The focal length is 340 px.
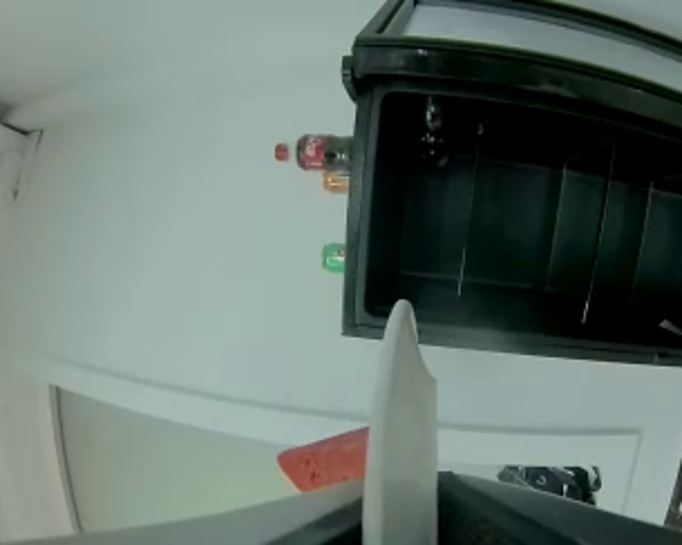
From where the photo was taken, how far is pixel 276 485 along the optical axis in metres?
0.898

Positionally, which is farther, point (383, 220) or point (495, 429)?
point (495, 429)

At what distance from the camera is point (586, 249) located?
2.145 feet

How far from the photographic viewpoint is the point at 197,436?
97.4 cm

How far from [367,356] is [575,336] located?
0.524m

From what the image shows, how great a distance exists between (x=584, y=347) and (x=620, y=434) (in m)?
0.586

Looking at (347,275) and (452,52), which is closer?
(452,52)

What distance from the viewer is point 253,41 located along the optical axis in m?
0.872

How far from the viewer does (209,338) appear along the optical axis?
959mm

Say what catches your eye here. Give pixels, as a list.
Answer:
- fridge [593,244]
- plate [399,479]

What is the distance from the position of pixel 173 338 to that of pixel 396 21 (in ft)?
3.158

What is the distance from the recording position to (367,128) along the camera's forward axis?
0.462 metres

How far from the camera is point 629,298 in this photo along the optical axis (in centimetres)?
62.3

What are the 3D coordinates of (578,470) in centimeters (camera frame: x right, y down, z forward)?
(63.9, 55.8, 69.0)

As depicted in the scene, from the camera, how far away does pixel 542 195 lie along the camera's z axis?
0.677m

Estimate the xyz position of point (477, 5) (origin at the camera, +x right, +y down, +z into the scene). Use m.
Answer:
(0.236, -0.548, 0.558)

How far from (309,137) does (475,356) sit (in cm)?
62.2
